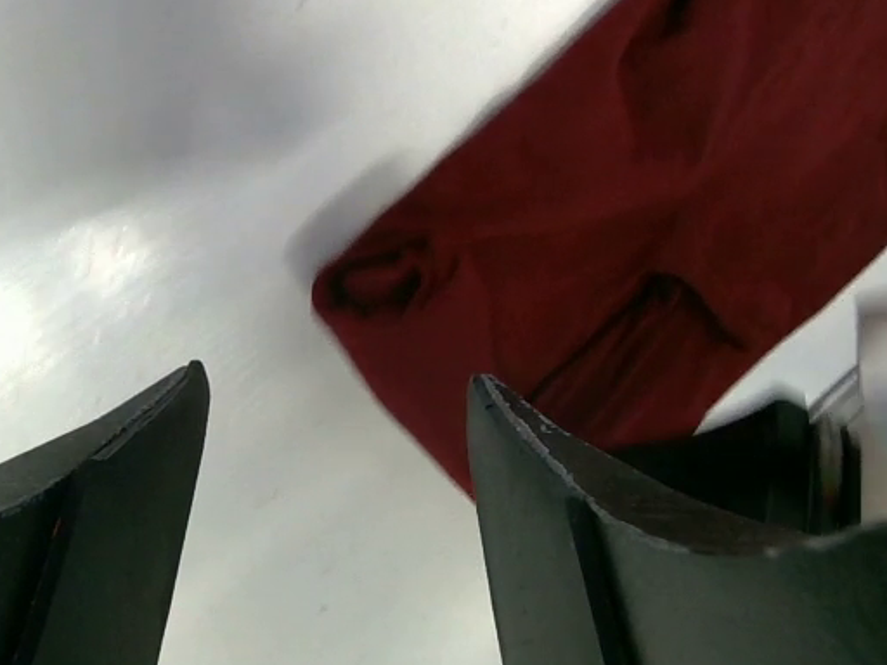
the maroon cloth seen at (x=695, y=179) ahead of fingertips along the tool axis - 14 centimeters
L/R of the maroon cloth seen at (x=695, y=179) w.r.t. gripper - right
